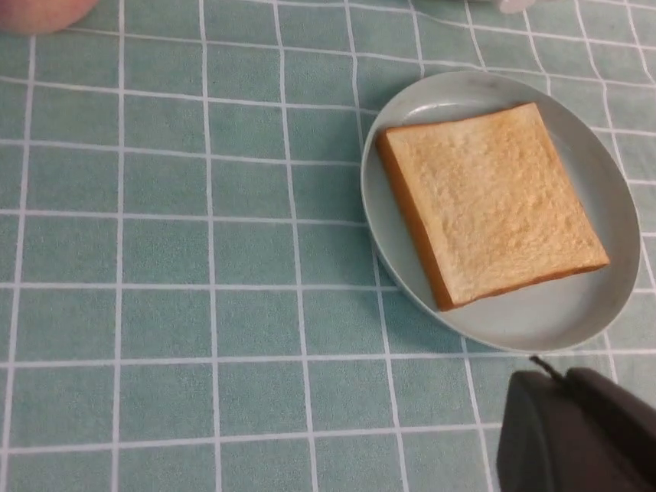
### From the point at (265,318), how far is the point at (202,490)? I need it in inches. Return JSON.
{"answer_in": 3.6}

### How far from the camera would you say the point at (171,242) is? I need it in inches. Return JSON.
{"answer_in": 14.2}

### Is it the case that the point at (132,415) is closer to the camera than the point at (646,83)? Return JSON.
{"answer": true}

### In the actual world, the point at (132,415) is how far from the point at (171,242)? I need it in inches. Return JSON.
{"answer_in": 3.6}

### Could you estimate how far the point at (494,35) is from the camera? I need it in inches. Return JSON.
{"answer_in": 20.1}

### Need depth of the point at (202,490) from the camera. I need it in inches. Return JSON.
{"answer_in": 12.7}

